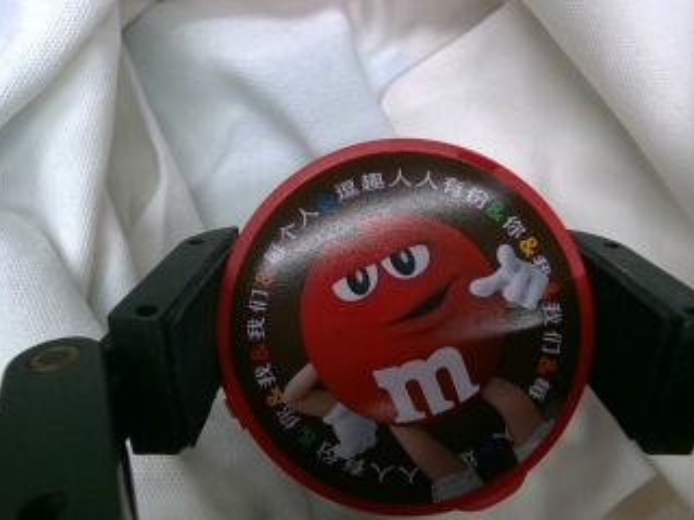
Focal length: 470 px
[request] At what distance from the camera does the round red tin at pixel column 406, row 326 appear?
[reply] Around 7 centimetres
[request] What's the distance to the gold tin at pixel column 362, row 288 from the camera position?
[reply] This image doesn't seem to have a gold tin in it.
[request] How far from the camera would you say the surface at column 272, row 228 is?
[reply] Around 7 centimetres
